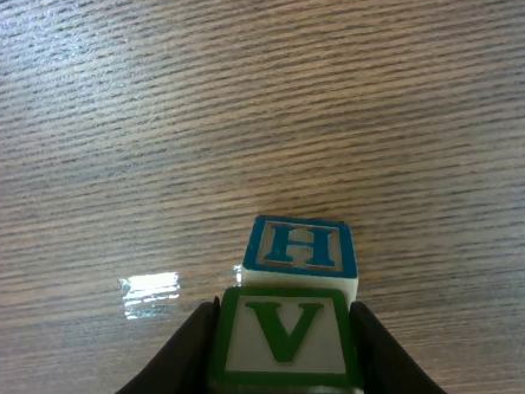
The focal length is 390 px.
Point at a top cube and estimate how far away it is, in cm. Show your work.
Pixel: (299, 252)
Endpoints: (248, 246), (355, 265)
Size in the image = sqrt((355 - 248)^2 + (265 - 246)^2) = 109 px
Real size ≈ 3.0 cm
Distance from the camera = focal length * real size / size in the image = 390 * 3.0 / 109 = 10.7 cm
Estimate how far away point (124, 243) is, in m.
0.130
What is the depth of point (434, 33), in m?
0.101
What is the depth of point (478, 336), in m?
0.139
